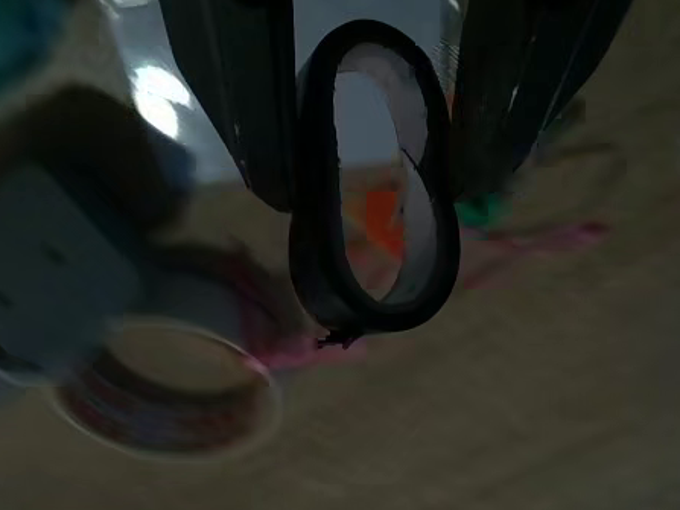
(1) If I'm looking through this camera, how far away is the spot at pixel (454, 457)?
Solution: 13.7 inches
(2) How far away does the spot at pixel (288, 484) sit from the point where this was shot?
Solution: 13.9 inches
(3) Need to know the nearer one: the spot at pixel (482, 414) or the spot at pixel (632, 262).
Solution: the spot at pixel (632, 262)
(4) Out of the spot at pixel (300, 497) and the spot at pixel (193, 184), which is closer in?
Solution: the spot at pixel (193, 184)
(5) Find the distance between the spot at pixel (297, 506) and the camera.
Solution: 14.5 inches
